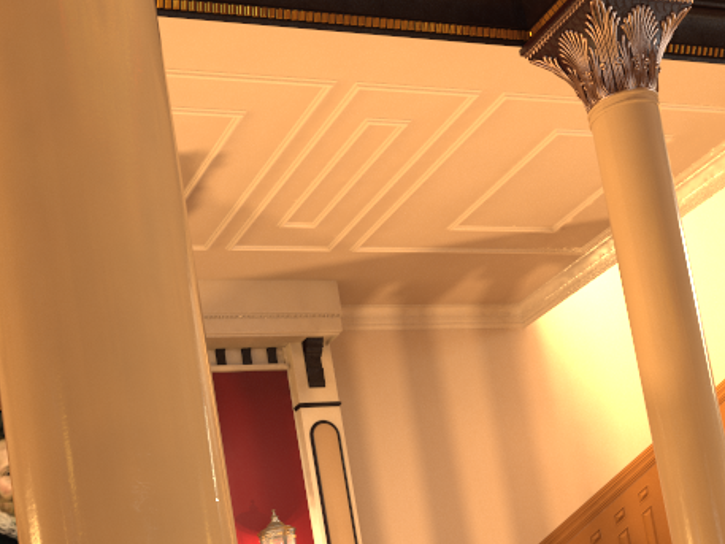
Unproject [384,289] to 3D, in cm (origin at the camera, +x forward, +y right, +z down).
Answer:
(1213, 18, 16)

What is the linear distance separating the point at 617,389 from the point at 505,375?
1.25 metres

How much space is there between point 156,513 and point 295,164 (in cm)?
757

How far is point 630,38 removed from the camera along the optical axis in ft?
24.6

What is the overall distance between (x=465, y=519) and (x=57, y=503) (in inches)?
403

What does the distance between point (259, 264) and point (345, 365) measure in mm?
1526

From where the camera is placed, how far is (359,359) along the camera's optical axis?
40.2 feet

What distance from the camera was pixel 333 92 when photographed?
885 cm

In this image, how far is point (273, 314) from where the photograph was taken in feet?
37.2

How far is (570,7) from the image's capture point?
7.51 metres

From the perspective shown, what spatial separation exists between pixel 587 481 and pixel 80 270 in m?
11.1

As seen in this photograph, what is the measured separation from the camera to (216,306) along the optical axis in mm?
11147

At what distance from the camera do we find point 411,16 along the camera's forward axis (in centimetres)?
757

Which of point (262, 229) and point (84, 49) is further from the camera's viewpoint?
point (262, 229)

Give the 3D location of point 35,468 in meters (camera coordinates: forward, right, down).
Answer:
(2.13, -0.51, 0.30)

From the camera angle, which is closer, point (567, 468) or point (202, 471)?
point (202, 471)

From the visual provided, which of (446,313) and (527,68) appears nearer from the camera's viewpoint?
(527,68)

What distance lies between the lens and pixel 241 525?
10.9 m

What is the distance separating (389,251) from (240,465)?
2056 millimetres

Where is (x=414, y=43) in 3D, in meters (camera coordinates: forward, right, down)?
(8.50, 0.27, -1.27)

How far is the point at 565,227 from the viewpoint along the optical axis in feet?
38.0

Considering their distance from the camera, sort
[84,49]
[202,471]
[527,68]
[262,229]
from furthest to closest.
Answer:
[262,229]
[527,68]
[84,49]
[202,471]

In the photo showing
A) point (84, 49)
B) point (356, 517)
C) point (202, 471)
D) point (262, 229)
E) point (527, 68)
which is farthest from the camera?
point (356, 517)
